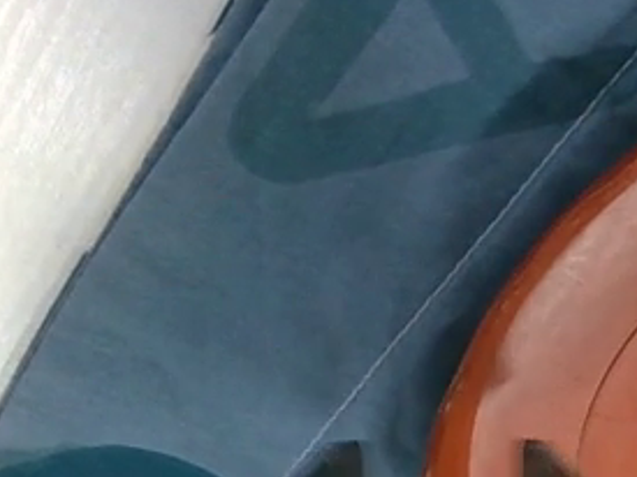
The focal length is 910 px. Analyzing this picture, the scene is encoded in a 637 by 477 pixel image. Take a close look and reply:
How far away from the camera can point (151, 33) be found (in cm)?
13.3

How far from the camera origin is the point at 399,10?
0.426 ft

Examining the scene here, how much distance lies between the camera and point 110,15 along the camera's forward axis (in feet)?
0.434

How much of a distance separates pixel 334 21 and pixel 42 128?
4.5 cm

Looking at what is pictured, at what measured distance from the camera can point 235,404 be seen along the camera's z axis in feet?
0.517

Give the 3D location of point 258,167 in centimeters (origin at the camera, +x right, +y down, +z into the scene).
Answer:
(-0.9, -1.0, 14.0)

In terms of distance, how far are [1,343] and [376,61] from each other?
7.7cm

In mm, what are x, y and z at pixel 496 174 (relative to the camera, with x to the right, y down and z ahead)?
(28, -10, 140)

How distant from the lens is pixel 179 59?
13.5 cm

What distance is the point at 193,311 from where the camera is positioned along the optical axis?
0.150 metres

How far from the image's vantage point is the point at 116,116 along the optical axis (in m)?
0.138

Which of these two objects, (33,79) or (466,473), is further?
(466,473)

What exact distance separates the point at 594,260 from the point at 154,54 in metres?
0.073

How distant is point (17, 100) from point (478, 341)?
78 mm

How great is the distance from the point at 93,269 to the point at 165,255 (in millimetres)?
11

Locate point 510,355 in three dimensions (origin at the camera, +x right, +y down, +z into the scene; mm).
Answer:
(33, 20, 150)

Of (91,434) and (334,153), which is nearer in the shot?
(334,153)

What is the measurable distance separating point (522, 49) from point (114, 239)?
0.068 metres

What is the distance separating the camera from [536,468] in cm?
12.2

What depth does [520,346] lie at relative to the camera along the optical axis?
0.149 m

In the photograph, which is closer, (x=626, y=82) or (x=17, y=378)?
(x=626, y=82)
